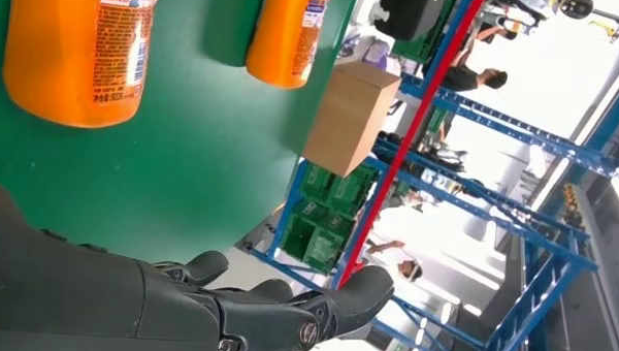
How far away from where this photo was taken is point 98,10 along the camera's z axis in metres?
0.25

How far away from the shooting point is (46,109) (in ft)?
0.88

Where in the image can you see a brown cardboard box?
[351, 117]

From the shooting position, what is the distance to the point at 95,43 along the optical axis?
10.22 inches

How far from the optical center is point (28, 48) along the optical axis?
0.830 feet

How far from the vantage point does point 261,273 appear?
1846mm

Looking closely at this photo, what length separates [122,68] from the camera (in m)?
0.28
